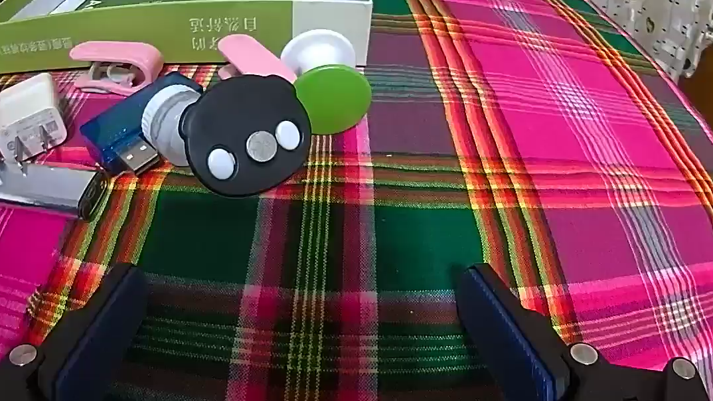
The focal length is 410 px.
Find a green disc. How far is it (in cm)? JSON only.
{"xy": [336, 99], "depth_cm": 15.3}
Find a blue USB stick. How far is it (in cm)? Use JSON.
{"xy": [120, 135], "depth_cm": 14.4}
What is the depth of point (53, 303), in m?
0.107
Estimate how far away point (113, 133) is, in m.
0.145
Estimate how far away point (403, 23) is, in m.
0.240
